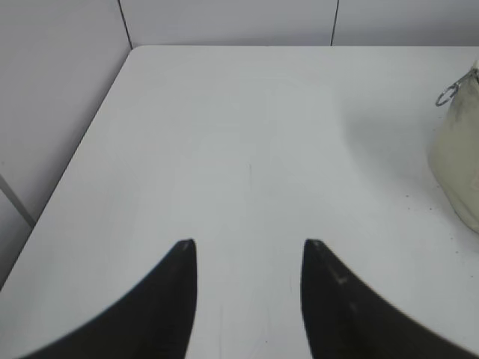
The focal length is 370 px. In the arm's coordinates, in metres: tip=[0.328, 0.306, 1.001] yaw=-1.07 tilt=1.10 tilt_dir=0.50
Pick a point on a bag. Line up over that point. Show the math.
Bag: pixel (454, 153)
Where the gripper would land: below the image
Gap right in the image: about 0.233 m
Gap up in the image: about 0.234 m
Image right, in the arm's axes = (cos(yaw), sin(yaw)) = (cos(-1.07), sin(-1.07)) = (0.480, -0.877)
Image up, in the arm's axes = (-sin(yaw), cos(yaw)) = (0.877, 0.480)
Move = gap right * image right + gap up * image up = 0.233 * (0.480, -0.877) + 0.234 * (0.877, 0.480) = (0.317, -0.092) m
New position = tip + move = (0.328, 0.306) + (0.317, -0.092) = (0.645, 0.214) m
Length of the move = sqrt(0.317^2 + (-0.092)^2) = 0.330 m
Lined up before the move (within 0.02 m)? 0.330 >= 0.02, so no
